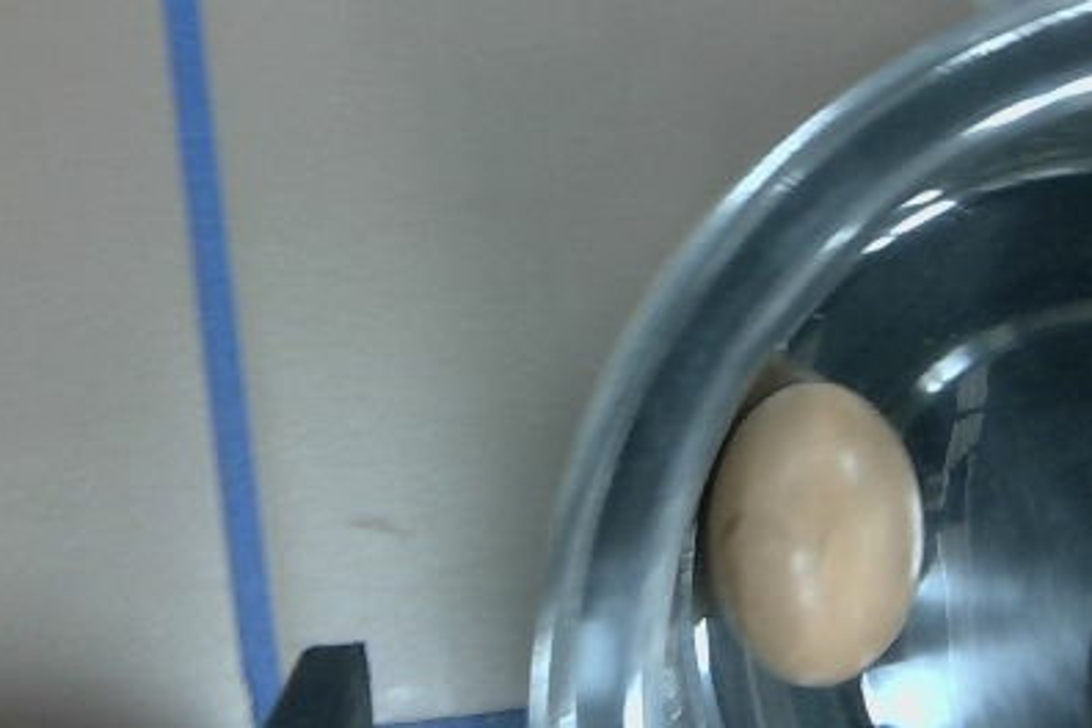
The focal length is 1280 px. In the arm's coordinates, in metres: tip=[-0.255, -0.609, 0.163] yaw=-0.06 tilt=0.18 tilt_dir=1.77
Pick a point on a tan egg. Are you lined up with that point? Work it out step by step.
Tan egg: at (814, 503)
Spot straight below the gripper: (707, 543)
Offset right in the picture ≈ 0.022 m
Offset up in the picture ≈ 0.008 m
Picture right, in the arm's axes = (cos(yaw), sin(yaw)) = (cos(-0.06), sin(-0.06)) = (0.998, -0.060)
Picture up, in the arm's axes = (-sin(yaw), cos(yaw)) = (0.060, 0.998)
Move = offset right · picture right + offset up · picture up = 0.022 · (0.998, -0.060) + 0.008 · (0.060, 0.998) = (0.022, 0.007) m
New position = tip + move = (-0.255, -0.609) + (0.022, 0.007) = (-0.233, -0.602) m
Length of the move = √(0.022² + 0.007²) = 0.023 m
Lined up (within 0.02 m)? 0.023 ≥ 0.02, so no
